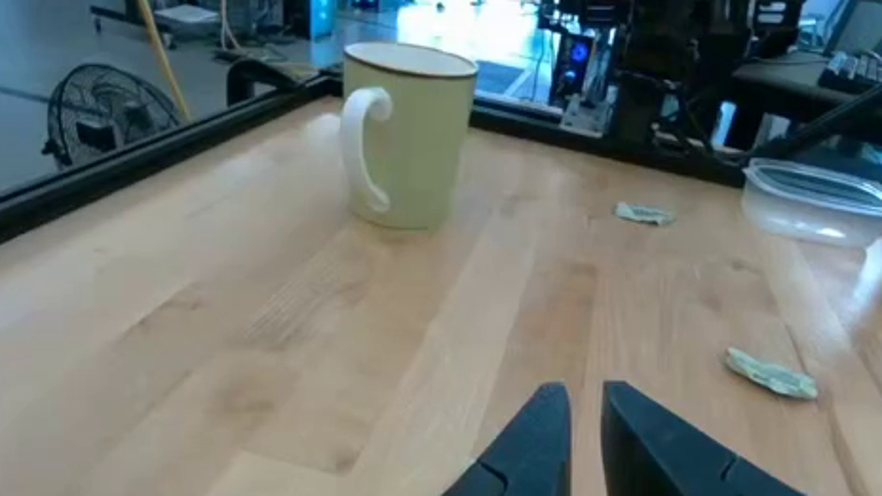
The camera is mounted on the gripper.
The mug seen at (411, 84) is positioned to the gripper's left.
For the fingertips to be even with the mug, the arm must advance 326 millimeters.
